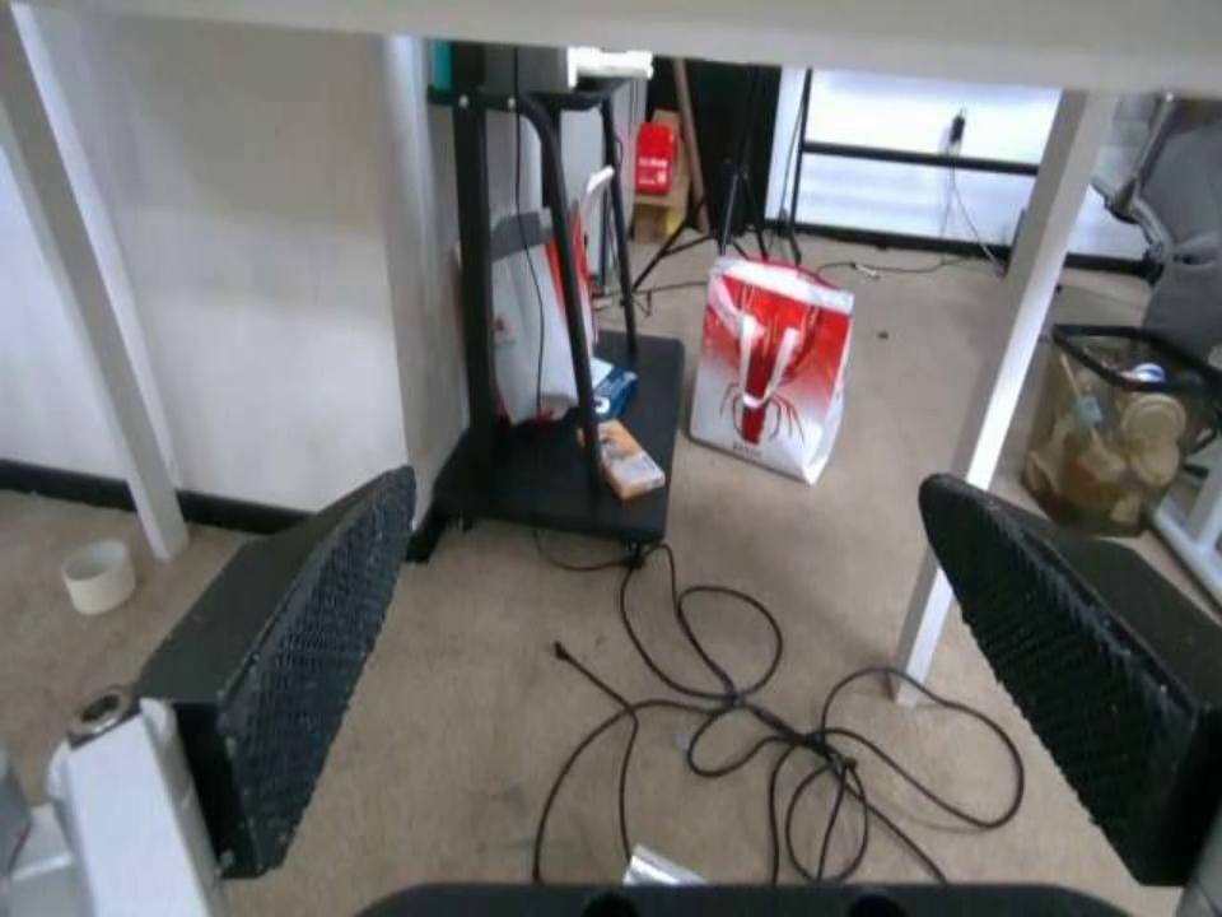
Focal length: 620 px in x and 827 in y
> how far away is the bag at (774, 352) from the camera in this shot
Answer in feet. No need to be exact. Digits only.
4
> Could a parallel gripper set to 0.4 feet close around the bag at (774, 352)? Reply YES or NO.
NO
